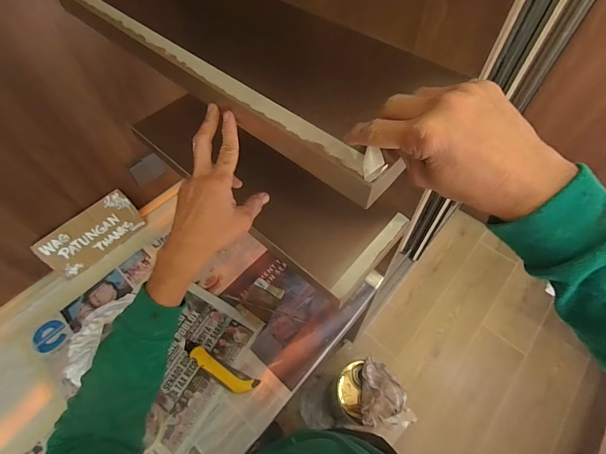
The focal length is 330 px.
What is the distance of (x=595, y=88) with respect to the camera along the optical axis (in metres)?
1.074

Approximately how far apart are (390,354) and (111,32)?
147.4cm

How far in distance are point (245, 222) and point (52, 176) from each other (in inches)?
22.28

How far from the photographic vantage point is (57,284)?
30.43 inches

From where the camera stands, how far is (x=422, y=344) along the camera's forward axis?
1505 millimetres

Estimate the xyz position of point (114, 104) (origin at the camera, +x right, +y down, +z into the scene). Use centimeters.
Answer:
(-40.1, -26.2, 69.1)

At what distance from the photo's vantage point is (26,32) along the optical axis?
524 millimetres

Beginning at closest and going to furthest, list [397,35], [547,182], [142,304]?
[547,182], [142,304], [397,35]

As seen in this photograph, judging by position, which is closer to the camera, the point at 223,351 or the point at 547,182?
the point at 547,182

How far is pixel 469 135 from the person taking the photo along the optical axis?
212 mm

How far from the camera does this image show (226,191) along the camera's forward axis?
355 millimetres

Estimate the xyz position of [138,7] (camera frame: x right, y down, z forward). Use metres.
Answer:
(-0.315, -0.420, 0.612)

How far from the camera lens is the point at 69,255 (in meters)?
0.766

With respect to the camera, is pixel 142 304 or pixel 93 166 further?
pixel 93 166

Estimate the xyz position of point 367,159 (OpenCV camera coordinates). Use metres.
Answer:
(0.055, -0.059, 0.286)

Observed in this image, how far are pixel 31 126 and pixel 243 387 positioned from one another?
0.646 meters

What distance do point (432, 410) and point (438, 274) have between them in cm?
55.7

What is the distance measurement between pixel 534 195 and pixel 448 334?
1462 millimetres

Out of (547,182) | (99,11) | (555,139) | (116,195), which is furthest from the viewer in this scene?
(555,139)

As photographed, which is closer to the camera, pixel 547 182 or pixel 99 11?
pixel 547 182

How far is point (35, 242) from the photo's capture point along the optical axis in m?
0.719

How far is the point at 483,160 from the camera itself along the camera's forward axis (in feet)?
0.697

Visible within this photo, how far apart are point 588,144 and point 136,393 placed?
150.3 cm
